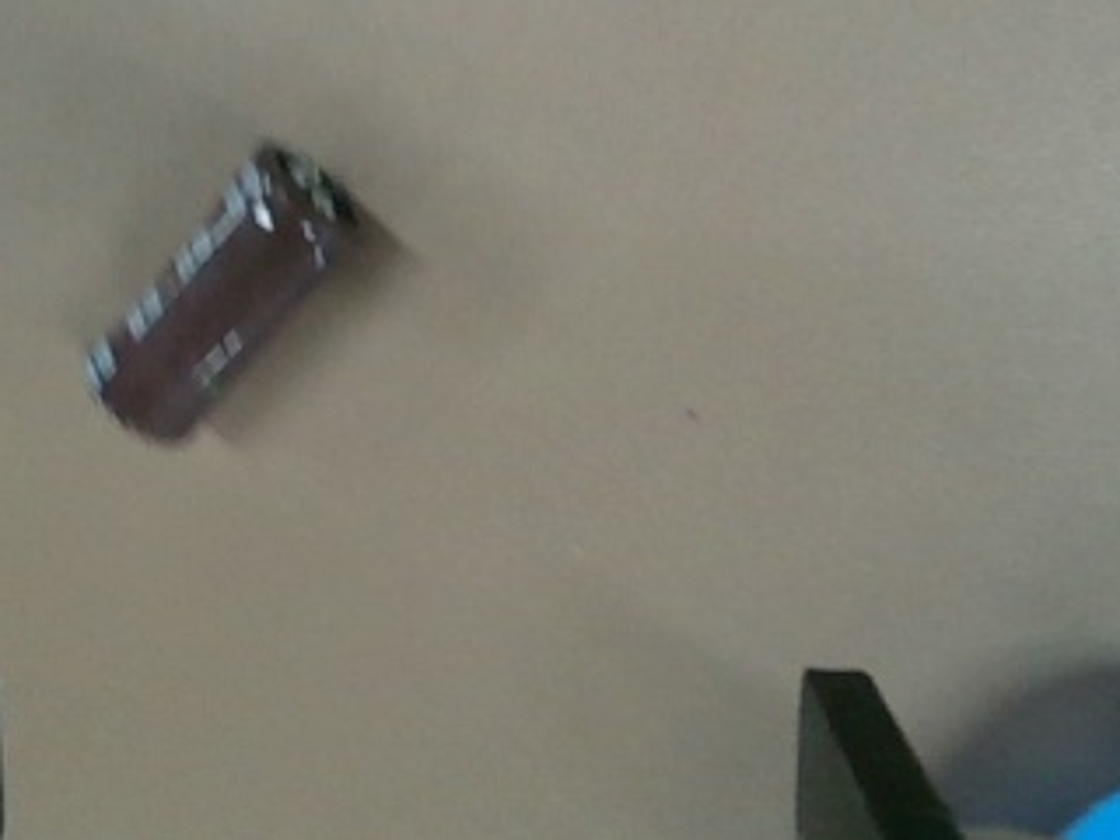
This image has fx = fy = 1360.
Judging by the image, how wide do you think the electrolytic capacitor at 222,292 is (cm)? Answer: I'd estimate 2.4 cm.
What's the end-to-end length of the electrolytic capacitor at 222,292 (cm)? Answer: Roughly 6.5 cm at its longest.
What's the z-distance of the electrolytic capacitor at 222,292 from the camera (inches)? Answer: Looks like 10.6 in.
